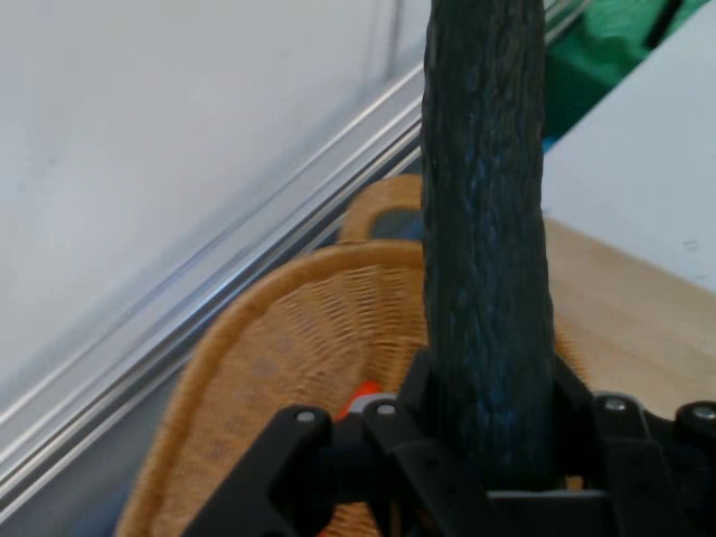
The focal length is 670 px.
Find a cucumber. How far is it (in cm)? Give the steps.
Pixel: (488, 302)
Opposite edges: (424, 247), (544, 242)
Size in the image = √((544 − 424)² + (247 − 242)²) = 120 px
Actual size ≈ 2.6 cm
Distance from the camera = focal length × actual size / size in the image = 670 × 2.6 / 120 = 14.5 cm
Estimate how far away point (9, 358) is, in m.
0.56
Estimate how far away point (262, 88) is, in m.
0.57
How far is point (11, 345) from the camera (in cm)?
55.0
